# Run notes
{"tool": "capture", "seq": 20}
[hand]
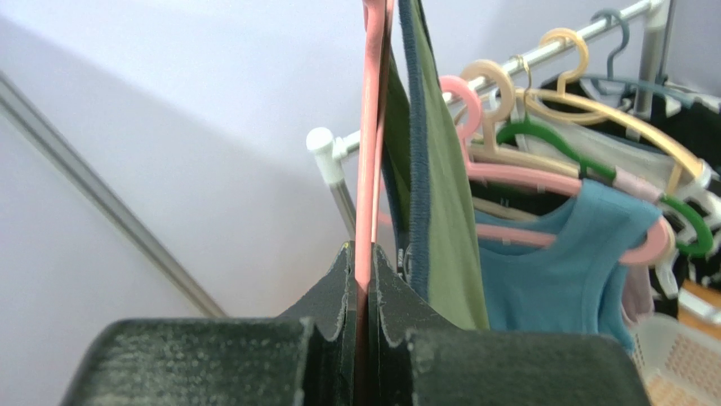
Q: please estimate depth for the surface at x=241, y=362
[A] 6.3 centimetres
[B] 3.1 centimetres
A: B
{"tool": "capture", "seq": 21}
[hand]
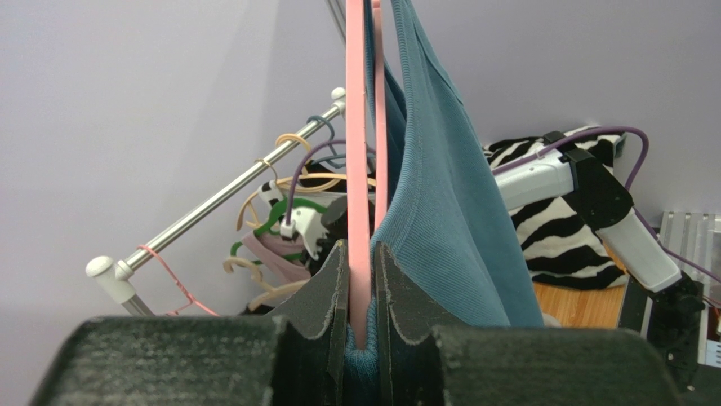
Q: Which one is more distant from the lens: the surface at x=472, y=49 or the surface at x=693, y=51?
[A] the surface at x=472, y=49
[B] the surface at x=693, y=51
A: A
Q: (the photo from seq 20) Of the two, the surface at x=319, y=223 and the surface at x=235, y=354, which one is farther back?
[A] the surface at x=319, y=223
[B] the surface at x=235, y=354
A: A
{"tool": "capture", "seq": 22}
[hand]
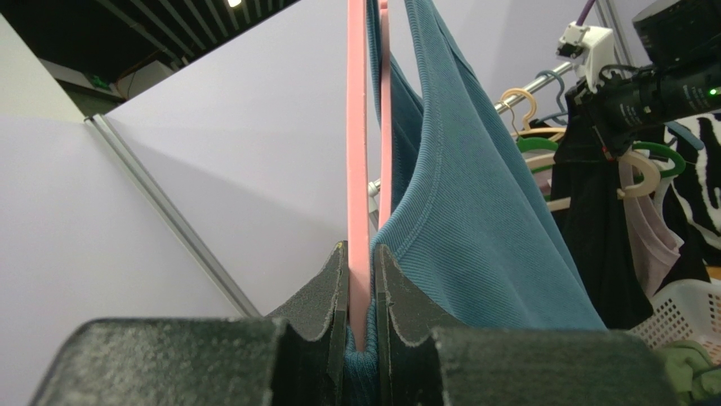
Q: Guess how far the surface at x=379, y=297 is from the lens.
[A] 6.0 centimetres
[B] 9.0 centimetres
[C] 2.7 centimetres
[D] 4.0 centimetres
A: B
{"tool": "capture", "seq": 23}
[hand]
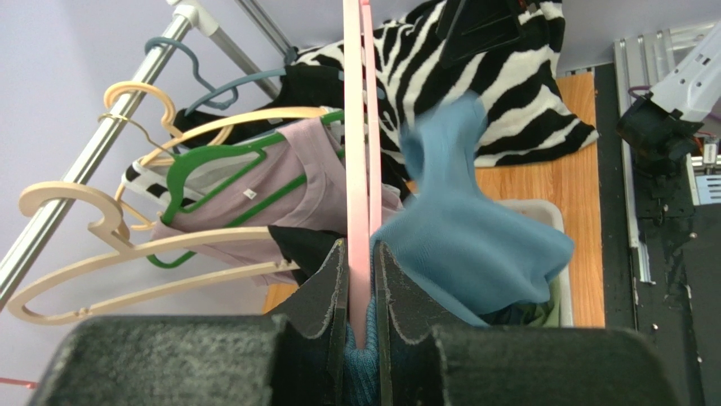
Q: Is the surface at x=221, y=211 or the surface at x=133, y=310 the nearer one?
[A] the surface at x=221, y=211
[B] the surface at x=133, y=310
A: A
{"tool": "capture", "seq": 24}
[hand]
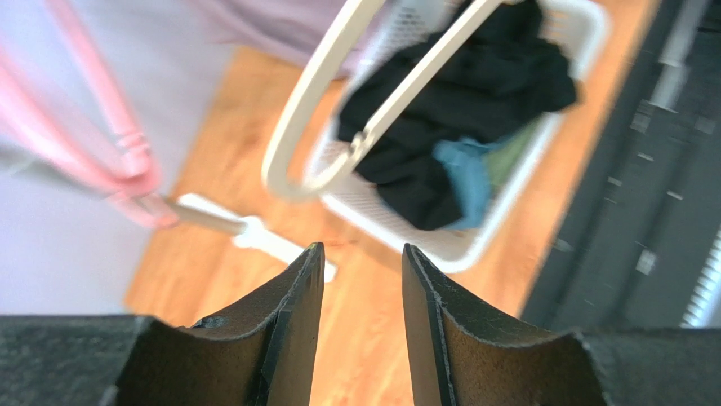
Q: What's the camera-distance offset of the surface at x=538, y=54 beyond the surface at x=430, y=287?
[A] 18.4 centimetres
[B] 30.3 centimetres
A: B
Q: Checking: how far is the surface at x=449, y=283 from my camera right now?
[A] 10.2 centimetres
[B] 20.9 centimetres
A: A
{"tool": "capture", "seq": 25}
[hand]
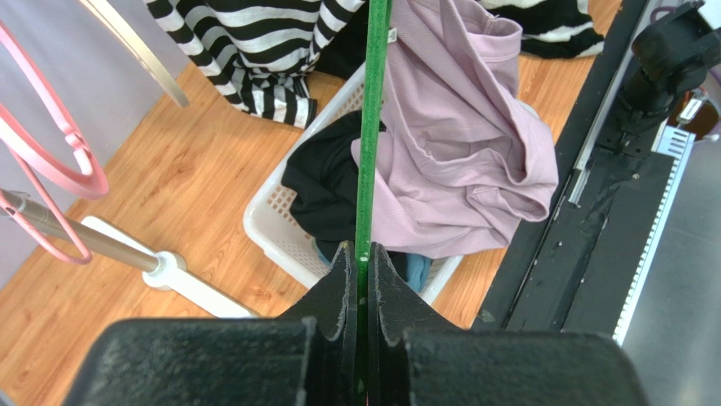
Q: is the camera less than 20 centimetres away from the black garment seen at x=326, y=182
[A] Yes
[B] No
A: B
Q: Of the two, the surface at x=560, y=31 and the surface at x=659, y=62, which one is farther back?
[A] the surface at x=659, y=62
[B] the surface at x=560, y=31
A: B
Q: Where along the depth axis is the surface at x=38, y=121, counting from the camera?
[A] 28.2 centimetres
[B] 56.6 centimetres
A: B
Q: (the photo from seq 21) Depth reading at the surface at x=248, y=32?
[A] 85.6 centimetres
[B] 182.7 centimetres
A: A
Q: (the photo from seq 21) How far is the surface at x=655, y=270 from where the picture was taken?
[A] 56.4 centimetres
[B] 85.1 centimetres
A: A
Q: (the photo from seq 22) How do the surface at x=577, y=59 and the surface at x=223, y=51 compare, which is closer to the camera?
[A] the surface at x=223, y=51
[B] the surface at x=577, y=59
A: B
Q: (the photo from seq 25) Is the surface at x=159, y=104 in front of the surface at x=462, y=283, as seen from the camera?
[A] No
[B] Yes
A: A
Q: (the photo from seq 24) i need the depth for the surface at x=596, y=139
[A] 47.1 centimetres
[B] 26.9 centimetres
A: A
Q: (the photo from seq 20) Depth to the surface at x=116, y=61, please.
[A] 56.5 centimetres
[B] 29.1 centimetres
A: A
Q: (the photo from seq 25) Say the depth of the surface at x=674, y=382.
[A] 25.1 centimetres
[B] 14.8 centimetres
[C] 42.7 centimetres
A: C
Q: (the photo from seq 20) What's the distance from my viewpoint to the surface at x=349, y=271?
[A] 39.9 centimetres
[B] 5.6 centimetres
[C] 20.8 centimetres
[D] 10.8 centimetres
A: D
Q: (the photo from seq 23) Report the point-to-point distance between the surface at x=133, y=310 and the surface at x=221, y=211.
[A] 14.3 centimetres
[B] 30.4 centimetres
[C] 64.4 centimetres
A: B
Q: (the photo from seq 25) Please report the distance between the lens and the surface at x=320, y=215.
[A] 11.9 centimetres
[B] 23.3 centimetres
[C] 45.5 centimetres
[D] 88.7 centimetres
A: C
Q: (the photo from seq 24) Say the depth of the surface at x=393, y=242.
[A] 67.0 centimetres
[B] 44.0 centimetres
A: B
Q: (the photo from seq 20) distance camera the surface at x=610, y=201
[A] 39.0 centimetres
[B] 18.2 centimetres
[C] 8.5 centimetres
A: A
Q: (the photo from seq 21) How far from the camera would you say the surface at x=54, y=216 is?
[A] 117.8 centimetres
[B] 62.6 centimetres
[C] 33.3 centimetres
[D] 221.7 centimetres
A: B
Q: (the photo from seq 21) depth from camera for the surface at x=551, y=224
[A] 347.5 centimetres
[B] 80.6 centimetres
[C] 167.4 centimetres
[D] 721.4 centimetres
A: B
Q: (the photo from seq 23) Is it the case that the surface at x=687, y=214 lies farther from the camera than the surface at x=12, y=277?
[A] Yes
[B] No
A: A
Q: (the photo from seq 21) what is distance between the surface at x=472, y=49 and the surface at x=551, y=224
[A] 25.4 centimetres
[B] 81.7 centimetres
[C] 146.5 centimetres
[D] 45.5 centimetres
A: D
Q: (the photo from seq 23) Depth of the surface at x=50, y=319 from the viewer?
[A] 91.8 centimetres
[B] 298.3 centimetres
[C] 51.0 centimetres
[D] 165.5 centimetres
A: C
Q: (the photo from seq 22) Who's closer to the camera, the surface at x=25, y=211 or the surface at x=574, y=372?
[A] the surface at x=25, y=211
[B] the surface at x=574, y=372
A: B
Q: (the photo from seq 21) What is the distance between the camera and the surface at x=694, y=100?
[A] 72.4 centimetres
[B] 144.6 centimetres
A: A
